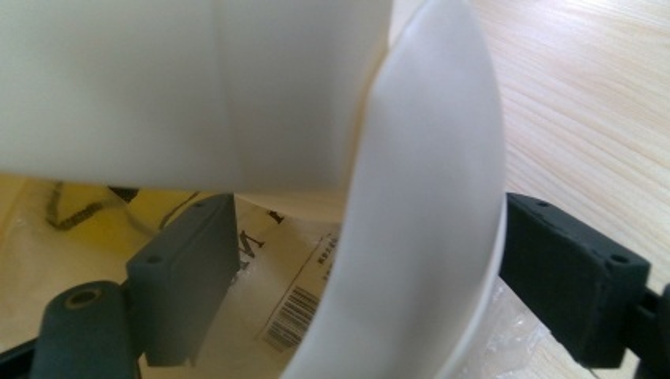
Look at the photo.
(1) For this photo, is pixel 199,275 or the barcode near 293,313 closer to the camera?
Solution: pixel 199,275
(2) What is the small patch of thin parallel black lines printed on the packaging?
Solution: A barcode
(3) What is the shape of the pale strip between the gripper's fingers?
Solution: It is a curved, arched band.
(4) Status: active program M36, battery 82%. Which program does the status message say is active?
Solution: The active program is M36.
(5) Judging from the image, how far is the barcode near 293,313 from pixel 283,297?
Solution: 1.1 cm
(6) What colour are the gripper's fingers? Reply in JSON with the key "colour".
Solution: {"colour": "black"}
